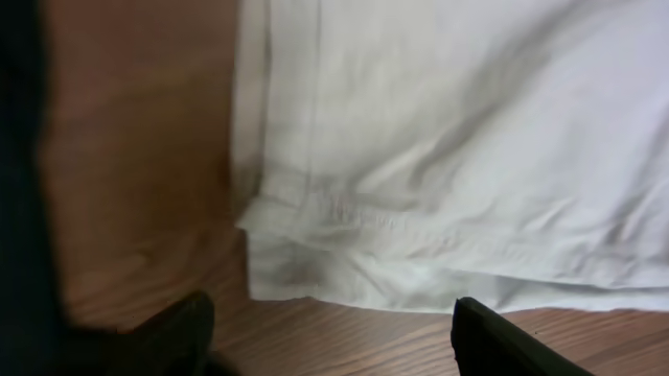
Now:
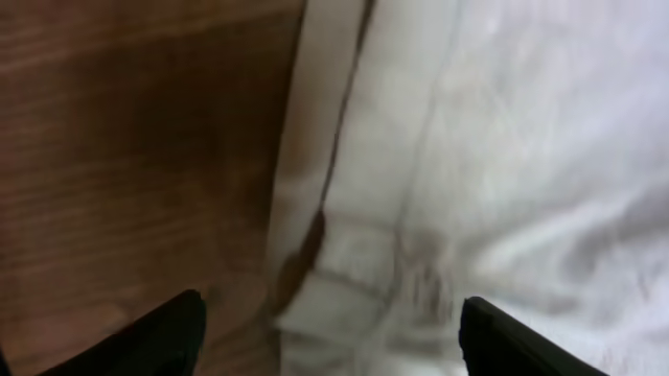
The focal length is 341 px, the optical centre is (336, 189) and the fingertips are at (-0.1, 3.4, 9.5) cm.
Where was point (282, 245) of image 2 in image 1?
[239, 195]
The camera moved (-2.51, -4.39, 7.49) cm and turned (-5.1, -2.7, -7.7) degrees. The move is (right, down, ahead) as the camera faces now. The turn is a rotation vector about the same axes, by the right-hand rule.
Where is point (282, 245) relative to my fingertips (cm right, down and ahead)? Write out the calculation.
Same point in image 1: (239, 195)
Lens distortion: small
Without the rotation = (239, 195) rotated by (5.1, 2.7, 7.7) degrees = (258, 153)
Disparity in y = 153 − 245 = -92 px
Pixels from centre = 153 − 189 = -36 px
Depth = (focal length × move down − pixels from centre × move ahead) / disparity = (341 × (-4.39) − (-36) × 7.49) / (-92) = (-1496.99 − (-269.64)) / (-92) = -1227.35 / (-92) = 13.3 cm
Right of the camera = (x − centre x) × depth / focal length = (282 − 336) × 13.3 / 341 = -2.1 cm
Down from the camera = (y − centre y) × depth / focal length = (245 − 189) × 13.3 / 341 = 2.2 cm
From the fingertips = (right, down, depth) − fingertips = (-2.1, 2.2, 13.3) − (-0.1, 3.4, 9.5) = (-2.0, -1.2, 3.8) cm
Is that point where the fingertips would close? no
